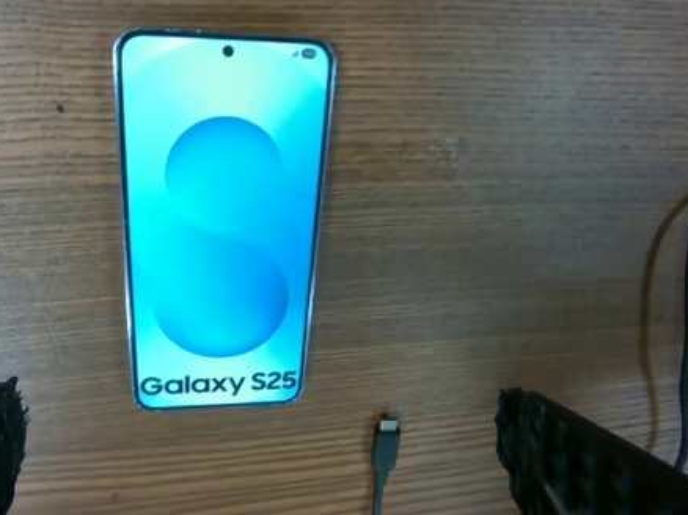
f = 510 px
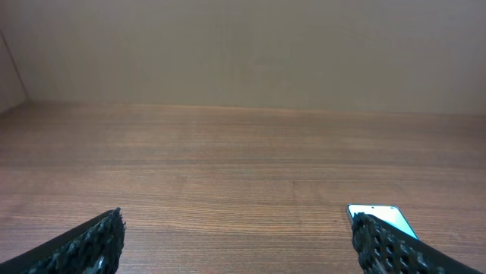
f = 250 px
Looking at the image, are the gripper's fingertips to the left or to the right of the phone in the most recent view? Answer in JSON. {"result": "left"}
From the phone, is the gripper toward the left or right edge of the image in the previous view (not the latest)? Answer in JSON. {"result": "right"}
